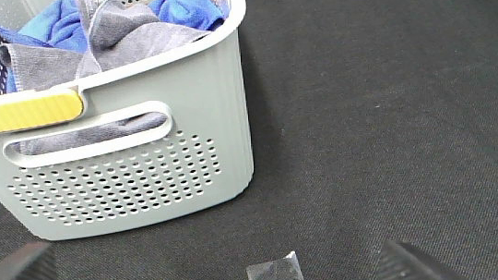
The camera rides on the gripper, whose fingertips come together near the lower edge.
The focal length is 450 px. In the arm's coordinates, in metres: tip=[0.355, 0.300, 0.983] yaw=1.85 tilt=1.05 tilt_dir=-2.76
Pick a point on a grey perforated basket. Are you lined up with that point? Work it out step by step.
Grey perforated basket: at (136, 185)
Spot straight below the gripper: below the picture
Gap right in the picture ≈ -0.094 m
Gap up in the picture ≈ 0.168 m
Picture right, in the arm's axes = (cos(yaw), sin(yaw)) = (cos(1.85), sin(1.85)) = (-0.276, 0.961)
Picture up, in the arm's axes = (-sin(yaw), cos(yaw)) = (-0.961, -0.276)
Move = gap right × picture right + gap up × picture up = -0.094 × (-0.276, 0.961) + 0.168 × (-0.961, -0.276) = (-0.136, -0.137) m
Goal = tip + move = (0.355, 0.300) + (-0.136, -0.137) = (0.219, 0.163) m
Distance to move = √((-0.136)² + (-0.137)²) = 0.193 m
Lined up (within 0.02 m)? 0.193 ≥ 0.02, so no
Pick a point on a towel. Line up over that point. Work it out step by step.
Towel: at (122, 30)
Spot straight below the gripper: below the picture
Gap right in the picture ≈ -0.118 m
Gap up in the picture ≈ 0.332 m
Picture right, in the arm's axes = (cos(yaw), sin(yaw)) = (cos(1.85), sin(1.85)) = (-0.276, 0.961)
Picture up, in the arm's axes = (-sin(yaw), cos(yaw)) = (-0.961, -0.276)
Move = gap right × picture right + gap up × picture up = -0.118 × (-0.276, 0.961) + 0.332 × (-0.961, -0.276) = (-0.286, -0.205) m
Goal = tip + move = (0.355, 0.300) + (-0.286, -0.205) = (0.069, 0.095) m
Distance to move = √((-0.286)² + (-0.205)²) = 0.352 m
Already lined up (within 0.02 m)? 0.352 ≥ 0.02, so no
